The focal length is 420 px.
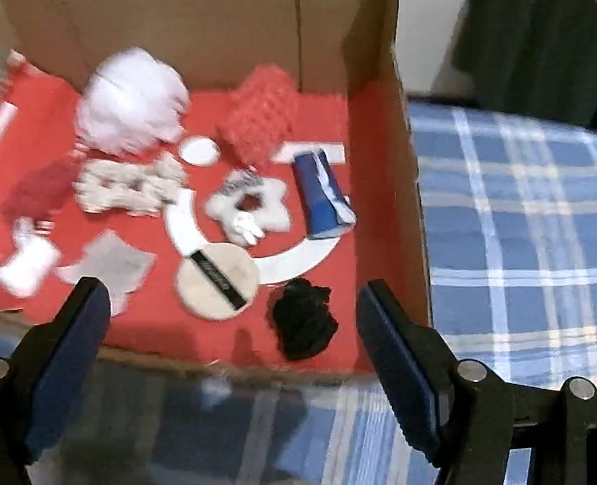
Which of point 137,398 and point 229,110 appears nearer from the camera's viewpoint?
point 137,398

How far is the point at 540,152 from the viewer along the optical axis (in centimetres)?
33.9

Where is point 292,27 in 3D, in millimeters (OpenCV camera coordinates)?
(-1, -174, 308)

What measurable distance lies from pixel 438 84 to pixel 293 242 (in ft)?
4.077

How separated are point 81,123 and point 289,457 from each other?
0.298 meters

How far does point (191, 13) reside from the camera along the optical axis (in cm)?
29.7

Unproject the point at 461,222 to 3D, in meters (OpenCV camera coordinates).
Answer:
(0.125, -0.011, 0.300)

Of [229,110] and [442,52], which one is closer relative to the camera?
[229,110]

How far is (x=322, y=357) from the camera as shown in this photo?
248 mm

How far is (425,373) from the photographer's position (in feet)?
0.265

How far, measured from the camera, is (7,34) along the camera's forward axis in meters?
0.286

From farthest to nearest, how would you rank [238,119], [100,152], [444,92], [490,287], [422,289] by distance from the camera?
[444,92], [100,152], [238,119], [490,287], [422,289]

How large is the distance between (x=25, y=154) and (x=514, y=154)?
17.48 inches

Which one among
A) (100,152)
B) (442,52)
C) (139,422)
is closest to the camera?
(139,422)

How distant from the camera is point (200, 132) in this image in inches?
13.50

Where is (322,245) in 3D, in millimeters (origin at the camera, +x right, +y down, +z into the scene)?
(17, 2, 289)

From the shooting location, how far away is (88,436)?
0.707ft

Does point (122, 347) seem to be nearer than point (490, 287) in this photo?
Yes

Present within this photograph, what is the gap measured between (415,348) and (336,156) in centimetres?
26.0

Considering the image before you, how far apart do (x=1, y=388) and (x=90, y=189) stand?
229 mm

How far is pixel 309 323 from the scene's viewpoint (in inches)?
9.17

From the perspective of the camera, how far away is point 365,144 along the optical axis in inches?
12.78

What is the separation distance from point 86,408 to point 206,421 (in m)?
0.077
